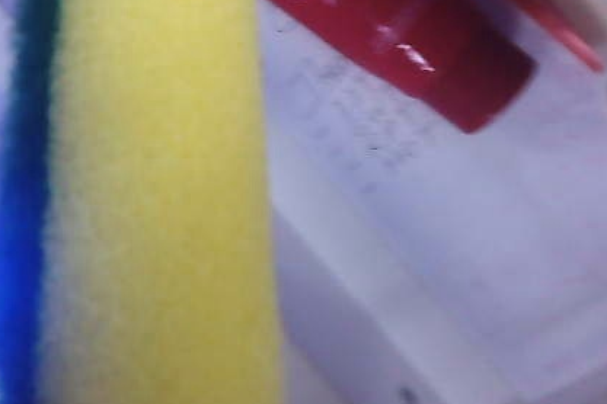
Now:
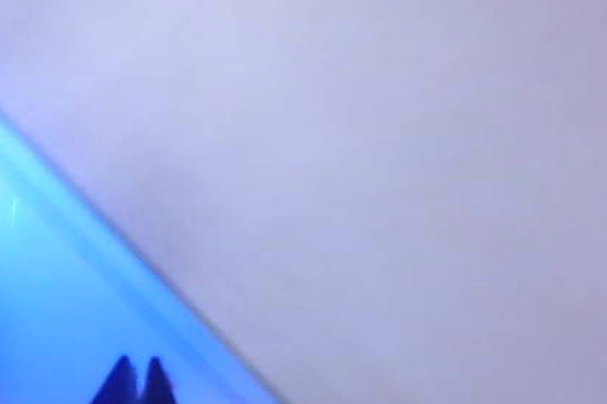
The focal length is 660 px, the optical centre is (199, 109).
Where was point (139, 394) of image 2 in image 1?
on the gripper
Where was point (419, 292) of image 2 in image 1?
out of view
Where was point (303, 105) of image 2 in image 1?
out of view
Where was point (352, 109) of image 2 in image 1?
out of view
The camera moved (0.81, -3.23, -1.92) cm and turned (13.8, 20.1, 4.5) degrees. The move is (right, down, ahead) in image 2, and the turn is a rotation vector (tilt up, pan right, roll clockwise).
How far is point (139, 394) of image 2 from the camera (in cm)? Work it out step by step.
Match in image 1: it moves with the camera, so can't triangulate
Estimated depth ≈ 8.9 cm
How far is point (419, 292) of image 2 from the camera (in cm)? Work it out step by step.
Match in image 1: out of view, so can't triangulate
Estimated depth ≈ 10.9 cm
